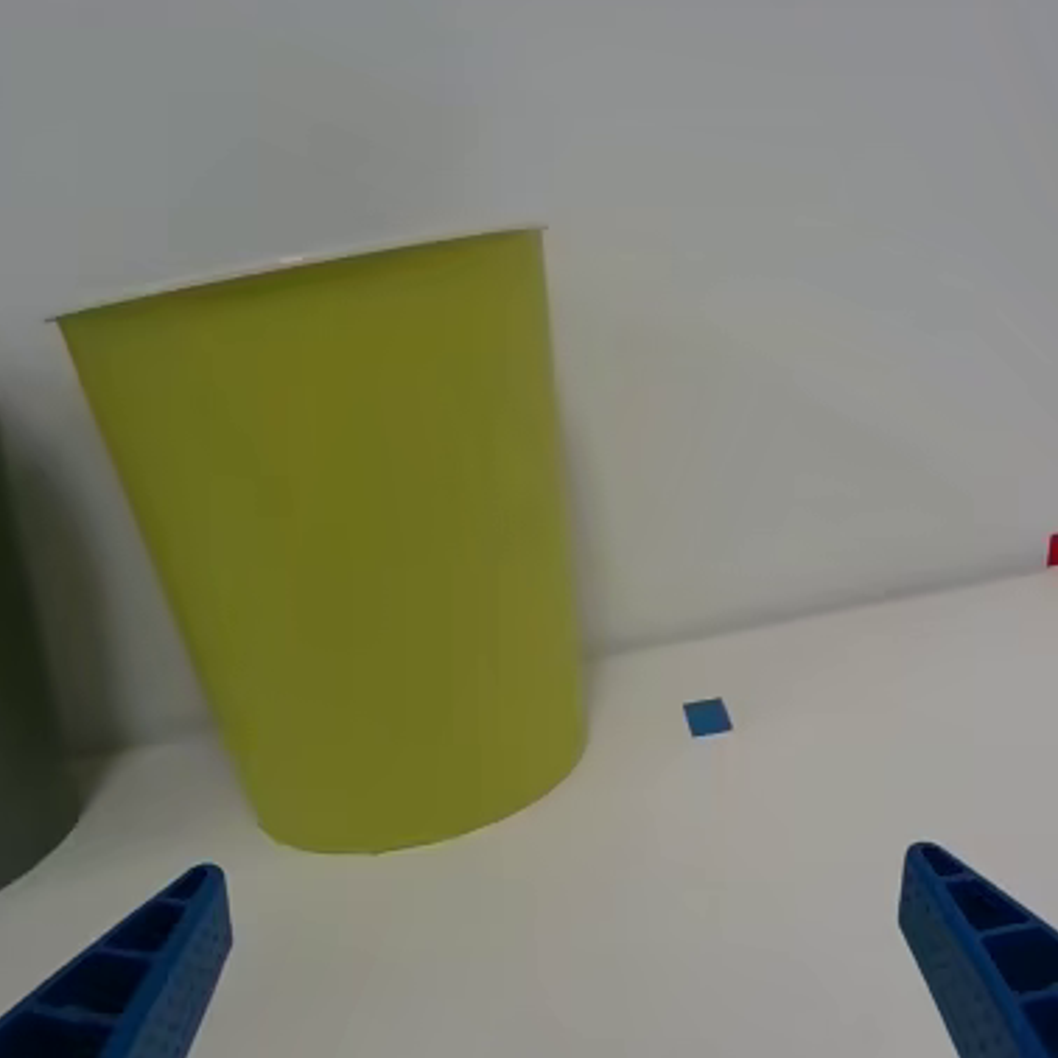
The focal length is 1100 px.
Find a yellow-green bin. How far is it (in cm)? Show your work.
Location: (362, 538)
Edges: (297, 265), (396, 850)
Size in pixels = √((396 - 297)² + (850 - 265)²) = 593 px
True size ≈ 23.3 cm
Distance = focal length × true size / size in pixels = 1100 × 23.3 / 593 = 43.2 cm
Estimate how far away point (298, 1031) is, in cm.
34.7
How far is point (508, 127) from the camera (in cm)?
53.4
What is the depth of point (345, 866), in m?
0.44
